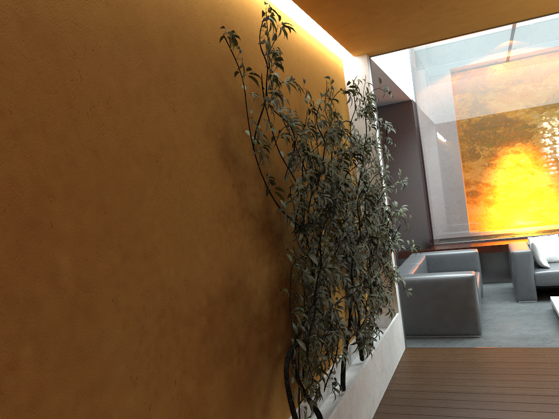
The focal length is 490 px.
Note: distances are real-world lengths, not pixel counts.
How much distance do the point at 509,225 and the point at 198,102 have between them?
6.86 m

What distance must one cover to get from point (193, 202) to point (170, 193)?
17cm

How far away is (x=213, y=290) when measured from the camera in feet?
7.36

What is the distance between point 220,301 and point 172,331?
388 mm

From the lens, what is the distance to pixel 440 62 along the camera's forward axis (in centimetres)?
805

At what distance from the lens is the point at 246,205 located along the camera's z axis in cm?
265

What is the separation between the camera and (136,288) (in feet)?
5.81

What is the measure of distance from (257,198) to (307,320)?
0.74 metres

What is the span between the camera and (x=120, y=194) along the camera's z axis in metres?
1.75

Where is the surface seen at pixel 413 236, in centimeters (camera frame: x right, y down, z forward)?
(217, 44, 792)

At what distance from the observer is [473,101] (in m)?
7.90

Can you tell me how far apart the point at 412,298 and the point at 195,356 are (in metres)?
3.70

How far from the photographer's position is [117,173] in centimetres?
175

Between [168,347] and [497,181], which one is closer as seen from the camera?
[168,347]

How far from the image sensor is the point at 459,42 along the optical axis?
791 cm

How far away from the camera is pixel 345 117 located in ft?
15.8

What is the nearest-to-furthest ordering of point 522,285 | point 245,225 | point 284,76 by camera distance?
point 245,225 < point 284,76 < point 522,285

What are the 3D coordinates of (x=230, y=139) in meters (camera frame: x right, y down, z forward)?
(-0.25, -0.37, 2.57)

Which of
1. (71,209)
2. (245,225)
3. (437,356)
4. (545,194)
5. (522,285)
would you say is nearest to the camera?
(71,209)

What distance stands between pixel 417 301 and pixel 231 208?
341cm

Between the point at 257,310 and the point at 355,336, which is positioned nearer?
the point at 257,310

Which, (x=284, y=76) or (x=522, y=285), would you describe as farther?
(x=522, y=285)

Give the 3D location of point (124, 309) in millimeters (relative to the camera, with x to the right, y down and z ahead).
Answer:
(-539, 346, 1699)
